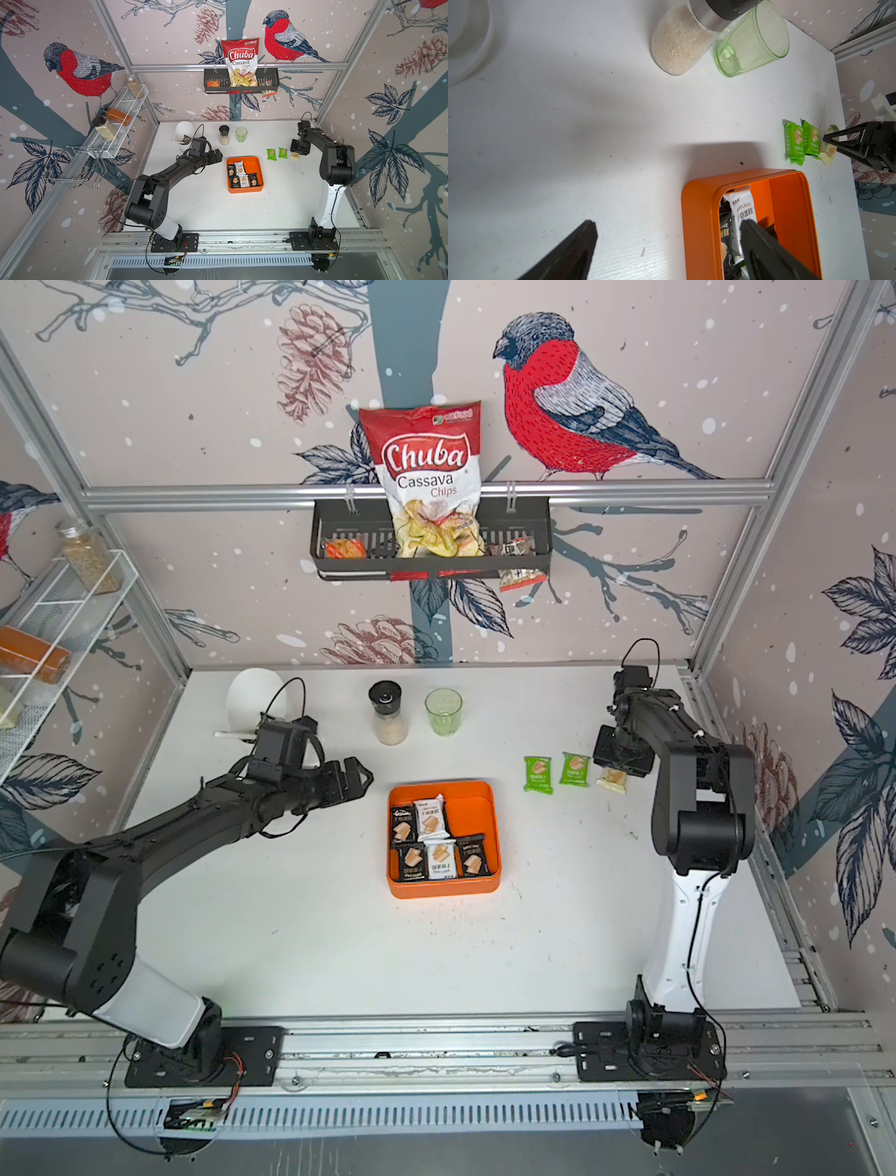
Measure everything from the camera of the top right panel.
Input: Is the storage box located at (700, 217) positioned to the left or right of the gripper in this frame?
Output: Easy: right.
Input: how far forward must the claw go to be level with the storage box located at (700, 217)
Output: About 4.8 cm, forward only.
